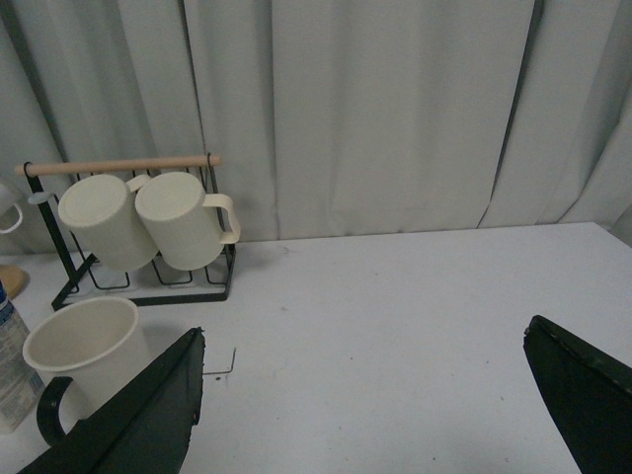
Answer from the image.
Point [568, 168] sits 60.8 centimetres from the camera.
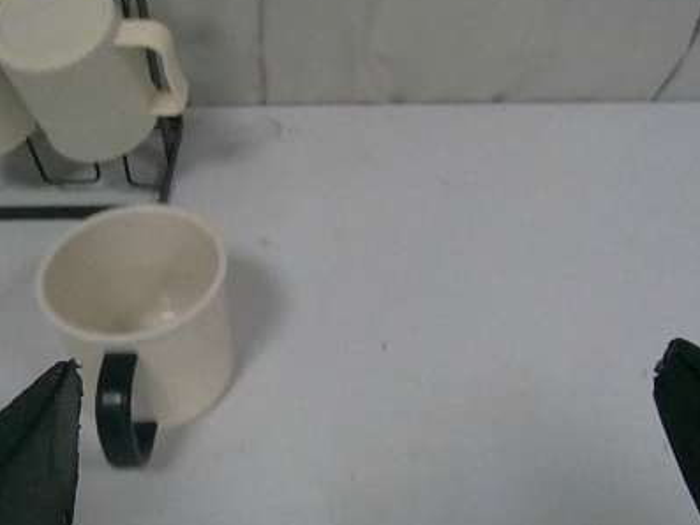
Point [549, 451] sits 37.9 centimetres from the camera.
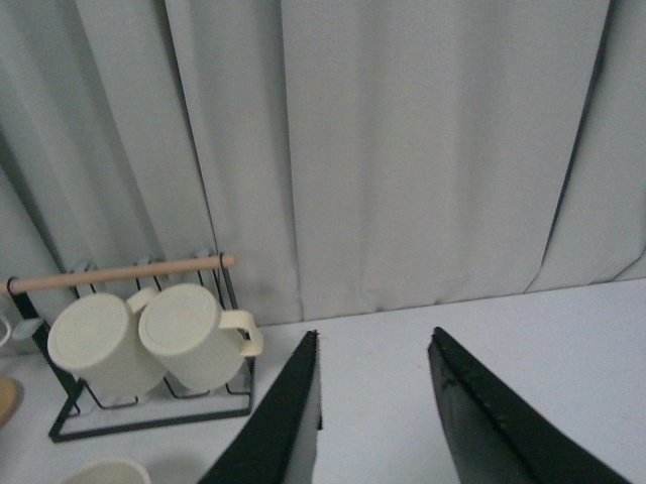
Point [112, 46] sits 32.8 centimetres from the camera.
